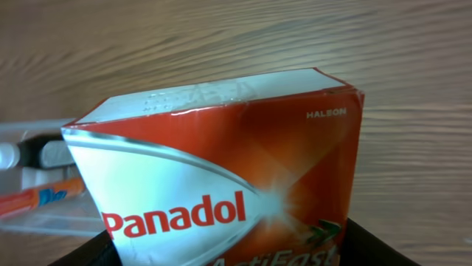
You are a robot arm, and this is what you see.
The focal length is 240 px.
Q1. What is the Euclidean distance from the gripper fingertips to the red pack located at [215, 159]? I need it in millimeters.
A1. 44mm in a straight line.

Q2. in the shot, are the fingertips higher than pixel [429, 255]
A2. Yes.

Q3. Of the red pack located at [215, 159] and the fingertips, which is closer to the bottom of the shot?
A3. The fingertips are closer to the bottom edge than the red pack located at [215, 159].

